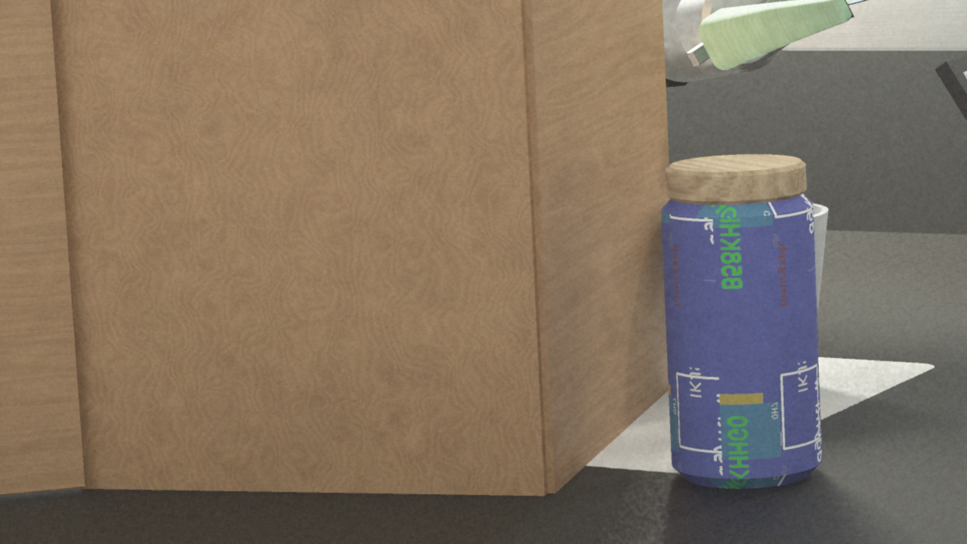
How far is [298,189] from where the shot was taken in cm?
146.7

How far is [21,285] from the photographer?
58.80 inches

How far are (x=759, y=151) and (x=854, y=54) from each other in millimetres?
101

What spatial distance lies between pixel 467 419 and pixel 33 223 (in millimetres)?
222

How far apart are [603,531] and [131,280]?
266 millimetres

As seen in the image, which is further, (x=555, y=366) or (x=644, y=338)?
(x=644, y=338)

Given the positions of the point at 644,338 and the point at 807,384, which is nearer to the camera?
the point at 807,384

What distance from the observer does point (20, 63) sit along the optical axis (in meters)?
1.479

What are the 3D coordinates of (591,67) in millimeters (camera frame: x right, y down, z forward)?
(52, -97, 1532)

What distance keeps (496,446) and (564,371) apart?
50 millimetres

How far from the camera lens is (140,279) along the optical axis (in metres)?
1.496

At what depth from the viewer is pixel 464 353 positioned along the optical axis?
4.784 feet

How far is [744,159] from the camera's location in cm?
147.0

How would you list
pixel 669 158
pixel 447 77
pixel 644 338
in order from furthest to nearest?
pixel 669 158 > pixel 644 338 > pixel 447 77

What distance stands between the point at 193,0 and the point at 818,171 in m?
0.866

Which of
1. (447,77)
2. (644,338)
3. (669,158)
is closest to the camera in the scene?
(447,77)

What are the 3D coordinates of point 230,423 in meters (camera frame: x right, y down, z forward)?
(-0.118, 0.071, 1.496)

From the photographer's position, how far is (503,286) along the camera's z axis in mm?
1448

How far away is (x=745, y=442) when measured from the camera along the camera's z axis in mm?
1443

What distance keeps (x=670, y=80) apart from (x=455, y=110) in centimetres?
53.6

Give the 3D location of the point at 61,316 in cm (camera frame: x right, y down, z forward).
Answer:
(-19.7, 2.1, 150.0)

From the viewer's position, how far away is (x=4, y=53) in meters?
1.476

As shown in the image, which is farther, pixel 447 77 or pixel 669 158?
pixel 669 158
